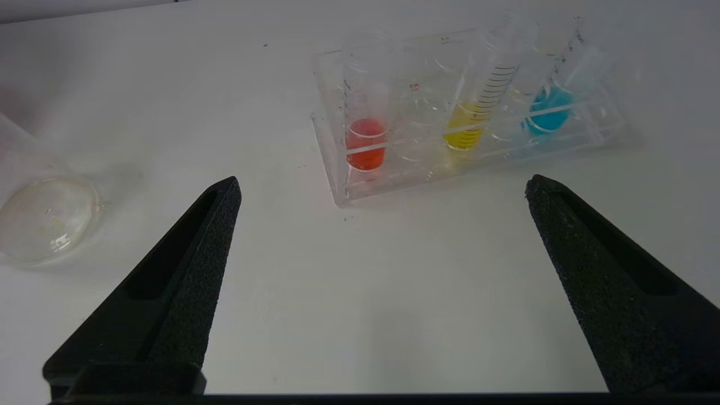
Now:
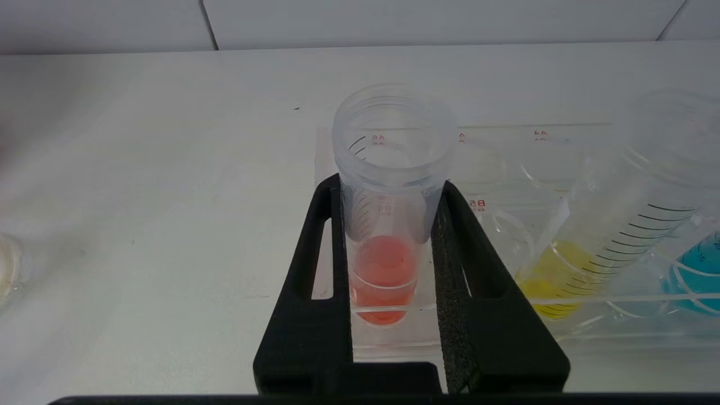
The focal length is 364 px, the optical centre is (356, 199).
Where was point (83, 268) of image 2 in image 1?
[143, 186]
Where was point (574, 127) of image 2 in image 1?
[472, 33]
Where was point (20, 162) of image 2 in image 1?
[46, 120]
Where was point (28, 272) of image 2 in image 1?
[102, 196]
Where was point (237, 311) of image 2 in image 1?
[268, 191]
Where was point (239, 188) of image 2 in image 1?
[240, 112]
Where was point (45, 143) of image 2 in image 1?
[59, 101]
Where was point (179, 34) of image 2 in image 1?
out of view
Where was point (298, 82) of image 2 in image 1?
[259, 21]
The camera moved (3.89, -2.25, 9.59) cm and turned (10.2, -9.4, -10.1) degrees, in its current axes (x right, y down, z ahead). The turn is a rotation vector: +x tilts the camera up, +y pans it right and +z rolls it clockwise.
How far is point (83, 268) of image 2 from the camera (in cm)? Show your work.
Match in image 1: (143, 186)
Lens distortion: small
Corrected for the turn = (143, 186) rotated by (-10.2, 9.4, 10.1) degrees = (216, 220)
Parallax in x = 216 − 83 = 133 px
Pixels from centre = 216 − 356 = -140 px
Depth = (focal length × move right − pixels from centre × move ahead) ÷ parallax = (364 × 3.89 − (-140) × 9.59) ÷ 133 = (1415.96 − (-1342.6)) ÷ 133 = 2758.56 ÷ 133 = 20.7 cm
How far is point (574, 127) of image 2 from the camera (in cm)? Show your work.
Match in image 1: (472, 33)
Lens distortion: small
Corrected for the turn = (472, 33) rotated by (-10.2, 9.4, 10.1) degrees = (555, 125)
Parallax in x = 555 − 574 = -19 px
Pixels from centre = 555 − 356 = 199 px
Depth = (focal length × move right − pixels from centre × move ahead) ÷ parallax = (364 × 3.89 − 199 × 9.59) ÷ (-19) = (1415.96 − 1908.41) ÷ (-19) = -492.45 ÷ (-19) = 25.9 cm
